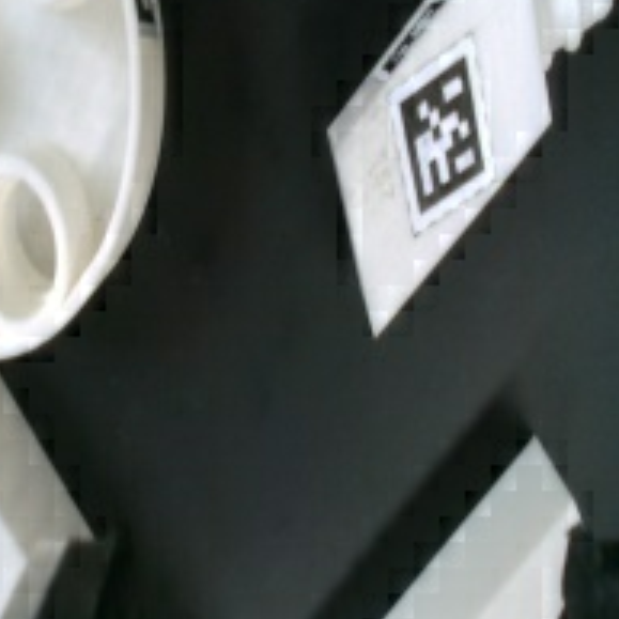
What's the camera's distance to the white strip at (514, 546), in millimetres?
183 mm.

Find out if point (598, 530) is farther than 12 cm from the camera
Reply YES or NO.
YES.

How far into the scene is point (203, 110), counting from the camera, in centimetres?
17.8 cm.

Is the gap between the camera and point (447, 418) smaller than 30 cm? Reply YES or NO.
YES.

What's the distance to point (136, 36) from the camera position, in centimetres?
14.4 cm.

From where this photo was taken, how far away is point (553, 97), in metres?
0.181 m.

